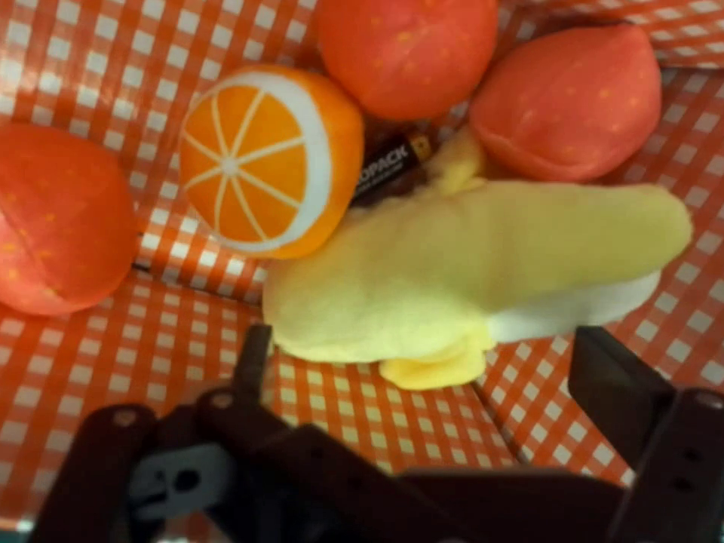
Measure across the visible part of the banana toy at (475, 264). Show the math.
True size ≈ 6.4 cm
Edges: (431, 160), (508, 341)
Size in the image = √((508 − 431)² + (341 − 160)²) = 197 px
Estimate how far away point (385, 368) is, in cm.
19.4
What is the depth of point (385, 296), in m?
0.16
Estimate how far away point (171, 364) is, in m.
0.18
